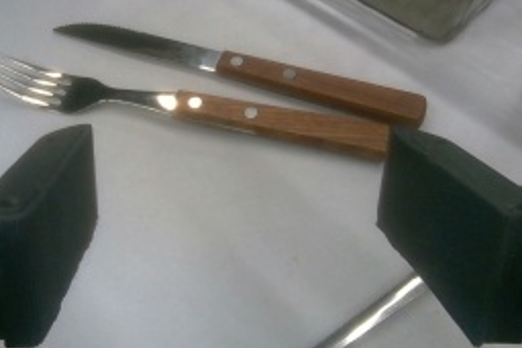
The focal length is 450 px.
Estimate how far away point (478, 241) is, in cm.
7.2
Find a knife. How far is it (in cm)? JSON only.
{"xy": [394, 106], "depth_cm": 19.5}
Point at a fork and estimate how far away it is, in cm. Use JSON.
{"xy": [62, 92], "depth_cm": 23.8}
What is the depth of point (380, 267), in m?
0.171
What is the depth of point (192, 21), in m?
0.254
